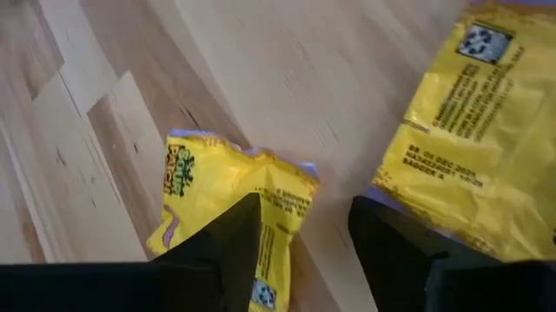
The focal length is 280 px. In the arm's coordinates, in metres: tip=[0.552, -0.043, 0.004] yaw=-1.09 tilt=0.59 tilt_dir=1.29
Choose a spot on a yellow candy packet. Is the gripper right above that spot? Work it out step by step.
Yellow candy packet: at (217, 172)
Going straight down, the gripper lands at: (310, 203)
Offset right in the picture ≈ -0.031 m
Offset up in the picture ≈ 0.013 m
Picture right, in the arm's axes = (cos(yaw), sin(yaw)) = (cos(-1.09), sin(-1.09)) = (0.462, -0.887)
Picture up, in the arm's axes = (-sin(yaw), cos(yaw)) = (0.887, 0.462)
Move = offset right × picture right + offset up × picture up = -0.031 × (0.462, -0.887) + 0.013 × (0.887, 0.462) = (-0.003, 0.034) m
Goal = tip + move = (0.552, -0.043) + (-0.003, 0.034) = (0.549, -0.009) m
Distance to move = √((-0.003)² + 0.034²) = 0.034 m
Lined up (within 0.02 m)? 0.034 ≥ 0.02, so no
